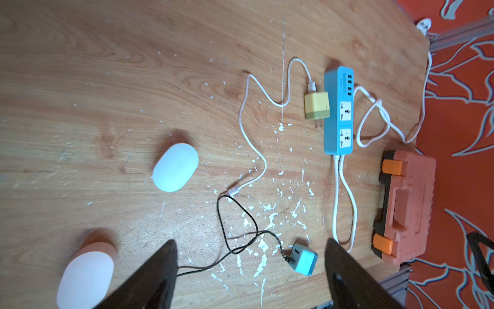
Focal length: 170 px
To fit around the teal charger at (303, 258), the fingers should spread 4.9cm.
